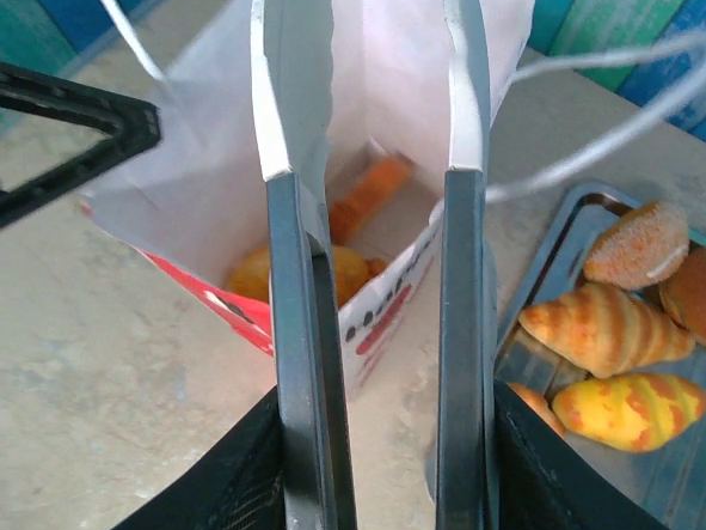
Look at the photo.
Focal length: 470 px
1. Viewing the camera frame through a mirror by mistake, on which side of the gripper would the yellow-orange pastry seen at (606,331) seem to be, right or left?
Left.
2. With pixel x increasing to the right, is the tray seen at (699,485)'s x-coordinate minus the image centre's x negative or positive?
Positive.
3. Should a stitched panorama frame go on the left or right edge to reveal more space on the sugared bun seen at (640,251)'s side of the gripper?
Right.
